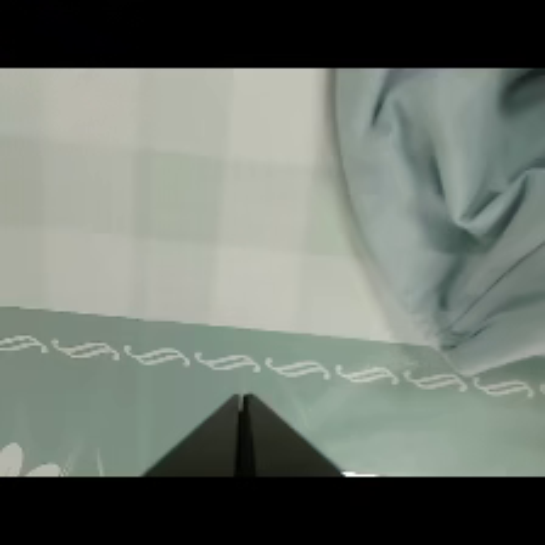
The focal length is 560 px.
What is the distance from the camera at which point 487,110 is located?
10.02 inches

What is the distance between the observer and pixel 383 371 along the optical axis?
299mm

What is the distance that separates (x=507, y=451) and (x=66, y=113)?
0.961ft

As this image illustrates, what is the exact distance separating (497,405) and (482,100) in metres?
0.161

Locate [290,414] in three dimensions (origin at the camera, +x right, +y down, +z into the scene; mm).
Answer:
(30, 61, 306)

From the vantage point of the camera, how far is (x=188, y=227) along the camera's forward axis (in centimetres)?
27.0

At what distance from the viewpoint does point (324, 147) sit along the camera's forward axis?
26.0cm

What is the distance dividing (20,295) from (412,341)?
0.664 ft

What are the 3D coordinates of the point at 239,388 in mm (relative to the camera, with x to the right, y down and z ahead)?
(2, 46, 299)

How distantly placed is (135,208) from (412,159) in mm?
133

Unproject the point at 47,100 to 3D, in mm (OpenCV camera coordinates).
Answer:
(-84, -90, 250)

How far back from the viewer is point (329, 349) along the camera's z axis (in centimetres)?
29.4

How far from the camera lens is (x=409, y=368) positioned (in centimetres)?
29.9

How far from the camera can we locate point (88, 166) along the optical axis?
260 mm

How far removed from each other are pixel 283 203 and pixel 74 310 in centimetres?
11.8

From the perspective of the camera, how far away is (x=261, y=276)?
0.280 meters

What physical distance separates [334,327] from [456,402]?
0.083m

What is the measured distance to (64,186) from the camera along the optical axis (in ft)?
0.860
